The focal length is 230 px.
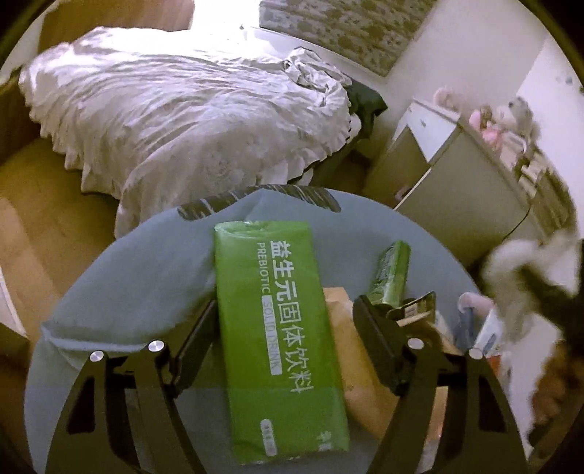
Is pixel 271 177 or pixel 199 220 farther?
pixel 271 177

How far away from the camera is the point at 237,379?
0.093 meters

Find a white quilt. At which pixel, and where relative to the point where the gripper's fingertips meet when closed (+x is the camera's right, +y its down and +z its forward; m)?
(190, 109), offset (-0.187, -0.293, 0.219)

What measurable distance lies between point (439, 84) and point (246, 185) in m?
1.741

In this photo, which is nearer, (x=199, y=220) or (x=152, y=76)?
(x=199, y=220)

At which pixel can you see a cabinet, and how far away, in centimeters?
(456, 204), 54.3 centimeters

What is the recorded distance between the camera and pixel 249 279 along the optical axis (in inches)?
4.76

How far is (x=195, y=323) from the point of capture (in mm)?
88

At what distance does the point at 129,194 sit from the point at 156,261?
293 millimetres

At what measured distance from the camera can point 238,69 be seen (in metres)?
0.937

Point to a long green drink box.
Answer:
[281,321]

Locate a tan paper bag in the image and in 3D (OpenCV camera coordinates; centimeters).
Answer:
(350, 350), at (3.4, 5.7, 10.6)

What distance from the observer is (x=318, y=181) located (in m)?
0.634

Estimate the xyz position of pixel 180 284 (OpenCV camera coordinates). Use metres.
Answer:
(-0.060, 0.023, 0.114)

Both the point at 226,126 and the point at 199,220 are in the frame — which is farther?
the point at 226,126

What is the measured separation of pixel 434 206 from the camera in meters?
0.591

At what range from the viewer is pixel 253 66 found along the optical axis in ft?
3.441

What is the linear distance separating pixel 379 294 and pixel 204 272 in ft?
0.409

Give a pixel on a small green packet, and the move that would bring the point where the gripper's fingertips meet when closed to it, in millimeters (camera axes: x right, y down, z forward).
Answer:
(392, 274), offset (86, -10, 38)

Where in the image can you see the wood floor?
(44, 219)

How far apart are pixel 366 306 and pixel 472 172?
2.156ft

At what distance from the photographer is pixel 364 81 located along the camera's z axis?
1298 millimetres

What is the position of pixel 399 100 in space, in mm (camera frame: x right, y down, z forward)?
(838, -1071, 1280)
